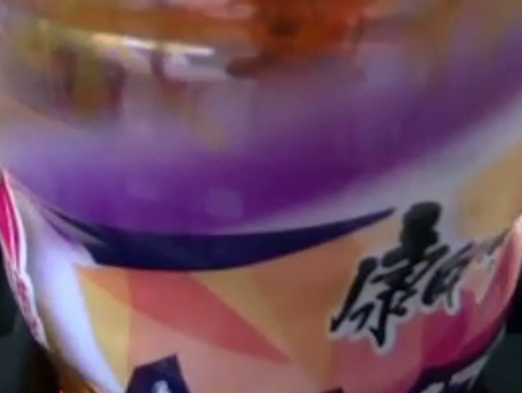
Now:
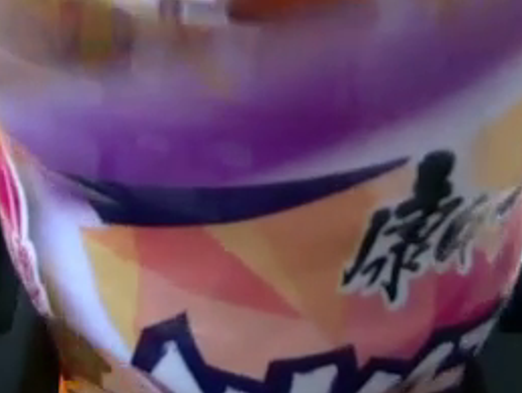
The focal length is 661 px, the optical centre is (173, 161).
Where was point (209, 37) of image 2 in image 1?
moved
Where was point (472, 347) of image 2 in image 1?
on the gripper
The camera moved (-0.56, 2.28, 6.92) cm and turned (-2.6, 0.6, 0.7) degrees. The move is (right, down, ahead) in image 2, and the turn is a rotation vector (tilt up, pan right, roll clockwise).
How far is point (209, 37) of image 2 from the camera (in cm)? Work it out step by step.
Match in image 1: it moved, so can't triangulate
Depth: about 5.2 cm
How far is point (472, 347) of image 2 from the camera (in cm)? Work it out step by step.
Match in image 1: it moves with the camera, so can't triangulate
Depth: about 7.5 cm
